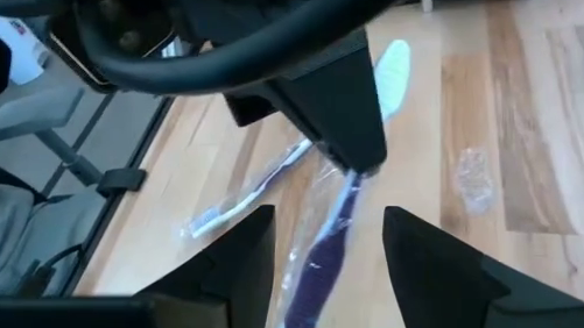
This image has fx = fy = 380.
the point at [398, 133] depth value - 0.337m
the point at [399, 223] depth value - 0.090m
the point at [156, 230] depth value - 0.363m
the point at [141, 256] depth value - 0.351m
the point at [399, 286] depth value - 0.093m
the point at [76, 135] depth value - 1.909m
